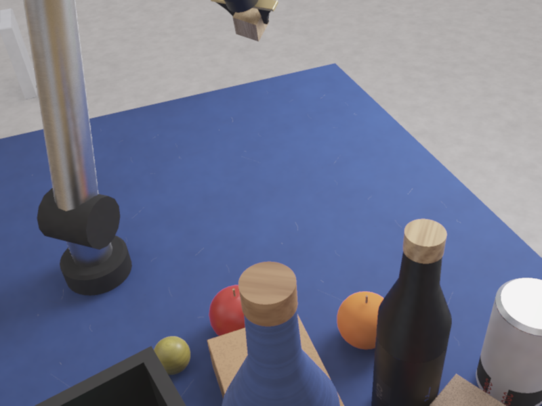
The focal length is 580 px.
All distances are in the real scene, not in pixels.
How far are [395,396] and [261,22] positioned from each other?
721 millimetres

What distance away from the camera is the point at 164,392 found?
1.507 feet

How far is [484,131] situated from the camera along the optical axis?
7.441 feet

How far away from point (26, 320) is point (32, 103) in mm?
2284

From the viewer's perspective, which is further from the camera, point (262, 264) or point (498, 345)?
point (498, 345)

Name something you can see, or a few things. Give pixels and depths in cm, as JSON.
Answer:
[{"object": "bottle", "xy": [413, 323], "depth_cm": 45.0}, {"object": "block", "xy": [249, 24], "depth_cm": 100.6}, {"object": "ball", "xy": [173, 354], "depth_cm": 59.1}]

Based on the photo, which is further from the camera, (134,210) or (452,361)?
(134,210)

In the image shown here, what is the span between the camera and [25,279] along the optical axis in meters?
0.742

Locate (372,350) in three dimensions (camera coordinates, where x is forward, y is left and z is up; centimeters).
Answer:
(62.0, -10.9, -15.8)

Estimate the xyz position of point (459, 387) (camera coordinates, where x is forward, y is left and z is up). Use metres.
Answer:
(0.521, -0.170, -0.167)

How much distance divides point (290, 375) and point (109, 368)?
216 millimetres

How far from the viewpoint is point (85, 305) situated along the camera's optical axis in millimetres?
699

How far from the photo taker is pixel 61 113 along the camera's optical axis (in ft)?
1.973

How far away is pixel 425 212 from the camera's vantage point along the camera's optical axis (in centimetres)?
78.8

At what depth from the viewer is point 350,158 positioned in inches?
35.50

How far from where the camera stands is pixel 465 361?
60.1 centimetres

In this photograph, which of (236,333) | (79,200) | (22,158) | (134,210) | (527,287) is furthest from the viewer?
(22,158)

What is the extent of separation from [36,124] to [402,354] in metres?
2.436
